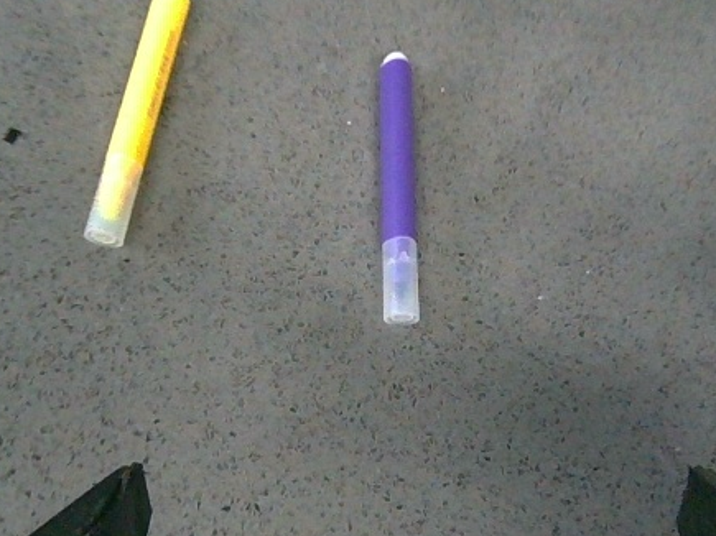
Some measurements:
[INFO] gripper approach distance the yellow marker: 9.8 inches
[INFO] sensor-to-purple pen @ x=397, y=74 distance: 12.0 inches
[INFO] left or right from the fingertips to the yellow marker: Left
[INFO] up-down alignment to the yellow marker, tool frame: Up by 1.9 inches
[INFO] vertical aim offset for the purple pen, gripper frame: Up by 1.2 inches
